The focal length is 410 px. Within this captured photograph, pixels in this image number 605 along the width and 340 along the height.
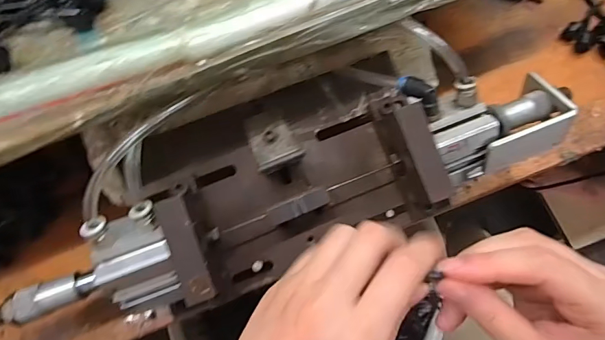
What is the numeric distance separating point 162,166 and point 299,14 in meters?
0.179

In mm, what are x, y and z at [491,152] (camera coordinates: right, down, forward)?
(142, -13, 300)

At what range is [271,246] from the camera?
1.152 ft

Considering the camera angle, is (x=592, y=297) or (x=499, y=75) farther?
(x=499, y=75)

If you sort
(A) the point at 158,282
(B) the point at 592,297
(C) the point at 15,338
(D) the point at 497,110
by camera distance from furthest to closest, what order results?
1. (C) the point at 15,338
2. (D) the point at 497,110
3. (A) the point at 158,282
4. (B) the point at 592,297

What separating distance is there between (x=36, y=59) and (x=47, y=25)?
2.8cm

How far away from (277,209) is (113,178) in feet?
0.372

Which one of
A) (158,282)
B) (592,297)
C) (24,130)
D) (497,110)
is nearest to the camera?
(592,297)

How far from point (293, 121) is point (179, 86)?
0.350 ft

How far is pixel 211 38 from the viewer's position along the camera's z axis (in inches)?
10.16

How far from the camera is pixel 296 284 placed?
0.203 metres

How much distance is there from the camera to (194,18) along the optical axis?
10.61 inches

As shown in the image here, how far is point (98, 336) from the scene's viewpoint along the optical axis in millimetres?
353

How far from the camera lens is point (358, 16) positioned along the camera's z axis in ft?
0.900

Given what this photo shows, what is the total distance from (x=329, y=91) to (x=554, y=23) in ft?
0.885

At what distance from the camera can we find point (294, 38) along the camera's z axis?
0.272m

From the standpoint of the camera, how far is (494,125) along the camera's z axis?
0.291 metres

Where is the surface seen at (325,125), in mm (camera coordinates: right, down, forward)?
(20, -38, 350)

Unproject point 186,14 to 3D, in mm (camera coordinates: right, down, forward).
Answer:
(-78, -106, 278)

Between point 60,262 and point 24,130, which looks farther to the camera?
point 60,262

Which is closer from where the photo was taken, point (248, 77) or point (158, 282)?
point (158, 282)

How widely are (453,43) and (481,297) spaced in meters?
0.305

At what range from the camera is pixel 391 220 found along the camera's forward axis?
34.9 centimetres
